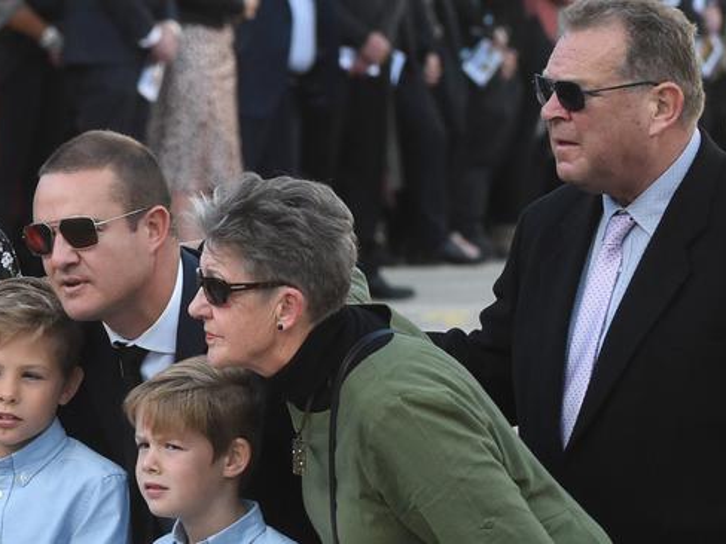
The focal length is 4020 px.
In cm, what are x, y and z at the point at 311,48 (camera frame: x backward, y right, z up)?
(-1922, -25, 107)

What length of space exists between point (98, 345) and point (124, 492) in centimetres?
36

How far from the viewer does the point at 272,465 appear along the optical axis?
775cm

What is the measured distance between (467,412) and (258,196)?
731mm

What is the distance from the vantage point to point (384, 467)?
6609 millimetres

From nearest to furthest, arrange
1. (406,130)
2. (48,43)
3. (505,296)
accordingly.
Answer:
1. (505,296)
2. (48,43)
3. (406,130)

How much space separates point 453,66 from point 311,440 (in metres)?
15.3

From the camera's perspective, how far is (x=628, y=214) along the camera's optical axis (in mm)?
7998

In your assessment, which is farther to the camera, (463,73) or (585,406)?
(463,73)

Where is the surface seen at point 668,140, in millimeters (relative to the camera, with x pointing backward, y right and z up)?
(-7890, 601, 259)

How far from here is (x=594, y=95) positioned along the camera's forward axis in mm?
7848

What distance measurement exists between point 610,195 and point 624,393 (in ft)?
1.51

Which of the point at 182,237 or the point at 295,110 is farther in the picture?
the point at 295,110

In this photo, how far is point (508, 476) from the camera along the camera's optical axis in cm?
666

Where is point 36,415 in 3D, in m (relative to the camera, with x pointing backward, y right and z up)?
(-8.10, -0.66, -0.29)

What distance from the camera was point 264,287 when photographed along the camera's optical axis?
7.10 m

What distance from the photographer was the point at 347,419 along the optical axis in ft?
22.2

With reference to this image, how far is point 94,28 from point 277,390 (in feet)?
32.1

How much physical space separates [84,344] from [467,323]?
10169 millimetres

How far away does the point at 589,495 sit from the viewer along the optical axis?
26.0 ft

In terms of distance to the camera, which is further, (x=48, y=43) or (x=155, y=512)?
(x=48, y=43)

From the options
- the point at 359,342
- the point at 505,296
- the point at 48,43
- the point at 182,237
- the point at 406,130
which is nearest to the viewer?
the point at 359,342

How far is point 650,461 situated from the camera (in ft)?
25.4
